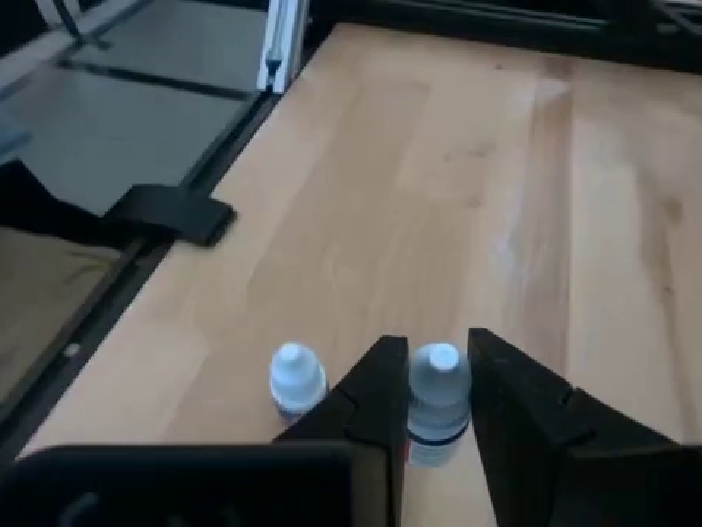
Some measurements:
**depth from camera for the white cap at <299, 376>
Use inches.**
5.6 inches

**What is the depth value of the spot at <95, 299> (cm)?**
21.7 centimetres

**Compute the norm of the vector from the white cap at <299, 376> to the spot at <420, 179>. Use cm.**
15.0 centimetres

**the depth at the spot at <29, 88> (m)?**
1.895 metres

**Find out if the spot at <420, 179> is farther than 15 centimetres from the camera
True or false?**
true

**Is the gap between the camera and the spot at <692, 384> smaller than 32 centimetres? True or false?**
true

